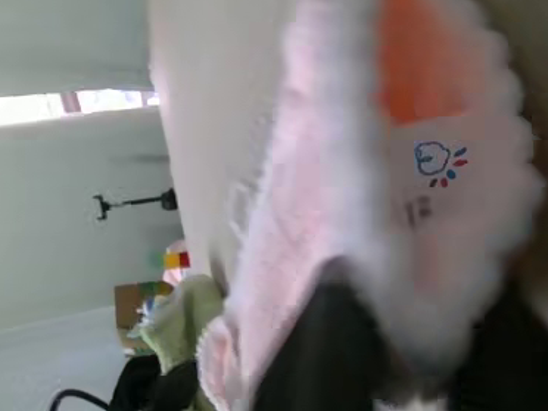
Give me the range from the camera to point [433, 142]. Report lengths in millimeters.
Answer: 89 millimeters
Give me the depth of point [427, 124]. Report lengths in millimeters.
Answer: 91 millimeters
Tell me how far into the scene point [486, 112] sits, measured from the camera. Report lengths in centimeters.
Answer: 8.9 centimeters
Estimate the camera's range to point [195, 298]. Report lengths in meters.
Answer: 0.562 meters
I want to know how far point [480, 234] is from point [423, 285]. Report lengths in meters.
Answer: 0.012 meters
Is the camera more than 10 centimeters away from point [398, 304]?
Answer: no
